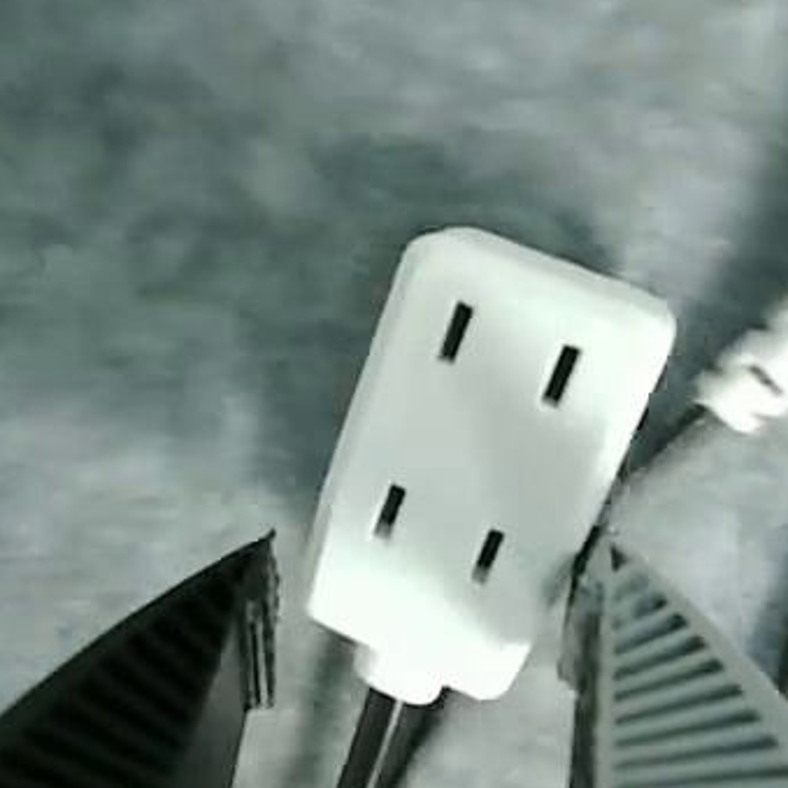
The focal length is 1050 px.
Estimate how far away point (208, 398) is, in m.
0.15
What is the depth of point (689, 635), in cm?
10.5
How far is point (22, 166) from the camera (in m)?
0.14
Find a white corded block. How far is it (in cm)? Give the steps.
Pixel: (514, 361)
Edge pixels: (391, 696), (552, 259)
Size in the image = √((552 - 391)² + (696 - 259)²) = 466 px
Real size ≈ 5.8 cm
Depth = focal length × real size / size in the image = 1050 × 5.8 / 466 = 13.1 cm
